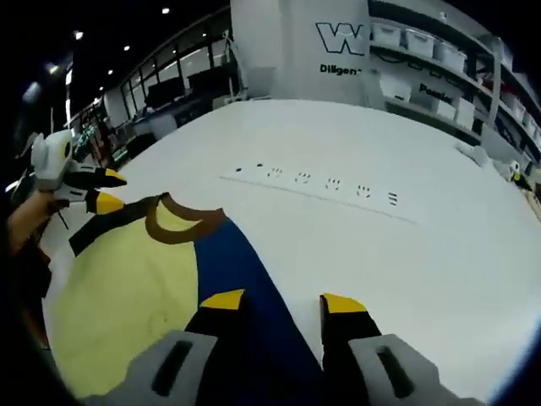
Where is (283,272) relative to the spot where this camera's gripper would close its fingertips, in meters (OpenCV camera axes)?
(-0.008, -0.002, 0.023)

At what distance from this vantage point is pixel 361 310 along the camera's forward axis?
0.080 m

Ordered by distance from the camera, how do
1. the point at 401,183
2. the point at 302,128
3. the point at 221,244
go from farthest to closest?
the point at 302,128
the point at 401,183
the point at 221,244

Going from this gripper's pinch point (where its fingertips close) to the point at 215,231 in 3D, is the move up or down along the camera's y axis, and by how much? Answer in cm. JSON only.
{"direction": "up", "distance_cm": 3.5}

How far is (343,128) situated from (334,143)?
10.9 centimetres

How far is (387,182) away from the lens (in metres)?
0.228

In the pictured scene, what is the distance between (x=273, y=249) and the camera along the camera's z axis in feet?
0.554

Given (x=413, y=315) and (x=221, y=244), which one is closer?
(x=413, y=315)

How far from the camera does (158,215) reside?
0.682 ft

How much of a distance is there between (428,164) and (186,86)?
4219 mm

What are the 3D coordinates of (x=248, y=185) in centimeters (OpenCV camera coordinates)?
(-4.4, -3.7, 24.4)

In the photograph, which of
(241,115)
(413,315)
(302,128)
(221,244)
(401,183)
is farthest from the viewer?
(241,115)

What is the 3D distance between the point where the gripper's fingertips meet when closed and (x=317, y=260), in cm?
3.7

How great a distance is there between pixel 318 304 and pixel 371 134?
39.4 centimetres

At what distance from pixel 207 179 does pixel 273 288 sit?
0.207 metres

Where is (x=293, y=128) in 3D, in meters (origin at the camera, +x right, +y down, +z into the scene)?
(0.033, -0.202, 0.396)

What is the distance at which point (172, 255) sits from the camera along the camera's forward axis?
6.38 inches

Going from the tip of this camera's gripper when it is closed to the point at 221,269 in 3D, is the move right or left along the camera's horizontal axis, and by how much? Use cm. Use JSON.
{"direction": "left", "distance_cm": 6.4}

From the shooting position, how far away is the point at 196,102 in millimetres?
1642

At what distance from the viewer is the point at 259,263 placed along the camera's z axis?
0.492ft

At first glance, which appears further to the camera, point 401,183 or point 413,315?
point 401,183

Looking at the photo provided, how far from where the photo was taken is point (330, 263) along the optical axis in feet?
0.500

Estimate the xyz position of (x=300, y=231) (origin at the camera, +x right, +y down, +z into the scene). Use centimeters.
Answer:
(2.1, 2.0, 18.1)

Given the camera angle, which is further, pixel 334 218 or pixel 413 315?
pixel 334 218

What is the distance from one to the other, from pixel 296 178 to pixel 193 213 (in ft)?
0.481

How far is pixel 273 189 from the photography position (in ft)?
0.766

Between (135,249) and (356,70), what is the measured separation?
246.9 cm
